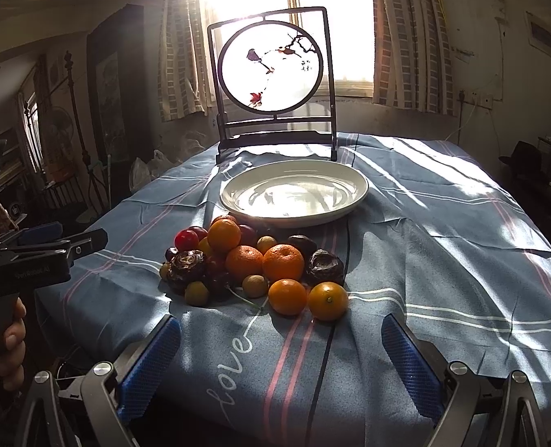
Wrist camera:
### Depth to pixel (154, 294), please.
about 25.7 cm

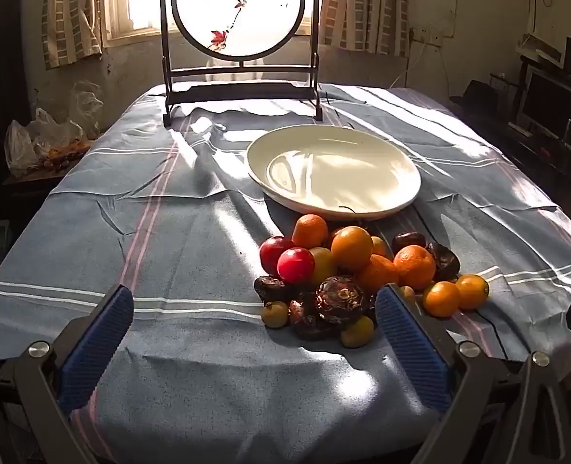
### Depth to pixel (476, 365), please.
about 6.3 cm

